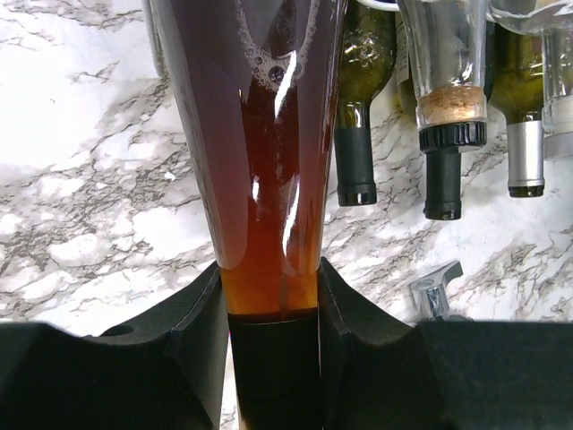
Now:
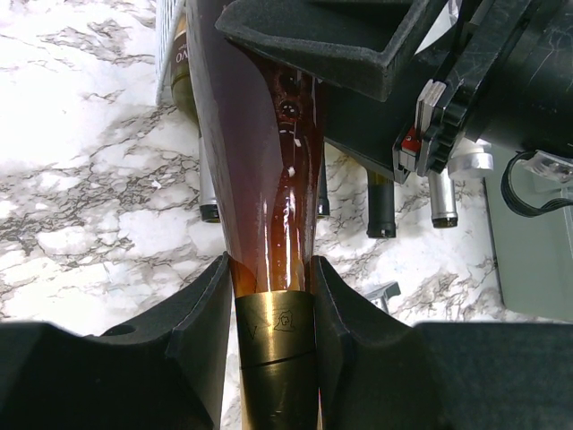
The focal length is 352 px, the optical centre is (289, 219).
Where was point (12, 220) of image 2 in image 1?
[19, 235]
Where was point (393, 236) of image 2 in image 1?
[456, 216]
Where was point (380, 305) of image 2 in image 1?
[437, 295]
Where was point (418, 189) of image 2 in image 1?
[492, 144]
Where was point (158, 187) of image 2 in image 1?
[172, 179]
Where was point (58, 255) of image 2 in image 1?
[74, 267]
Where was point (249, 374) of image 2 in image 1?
moved
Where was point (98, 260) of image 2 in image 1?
[116, 268]
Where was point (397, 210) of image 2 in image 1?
[464, 174]
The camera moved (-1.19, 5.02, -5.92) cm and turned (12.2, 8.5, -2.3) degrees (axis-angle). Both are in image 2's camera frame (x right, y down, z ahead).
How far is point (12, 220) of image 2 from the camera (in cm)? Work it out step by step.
In image 1: (19, 235)
Lens distortion: small
Corrected for the turn = (19, 235) rotated by (-12.2, -8.5, 2.3) degrees = (-89, 306)
Disparity in x = -89 - 12 = -101 px
Pixels from centre = -89 - 289 = -378 px
Depth = (focal length · move right - pixels from centre · move ahead) / disparity = (352 · (-1.19) - (-378) · (-5.92)) / (-101) = (-418.88 - 2237.76) / (-101) = -2656.64 / (-101) = 26.3 cm
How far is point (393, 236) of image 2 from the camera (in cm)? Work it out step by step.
In image 1: (456, 216)
Lens distortion: small
Corrected for the turn = (456, 216) rotated by (-12.2, -8.5, 2.3) degrees = (397, 296)
Disparity in y = 296 - 236 = 60 px
Pixels from centre = 296 - 219 = 77 px
Depth = (focal length · move down - pixels from centre · move ahead) / disparity = (352 · 5.02 - 77 · (-5.92)) / 60 = (1767.04 - (-455.84)) / 60 = 2222.88 / 60 = 37.0 cm
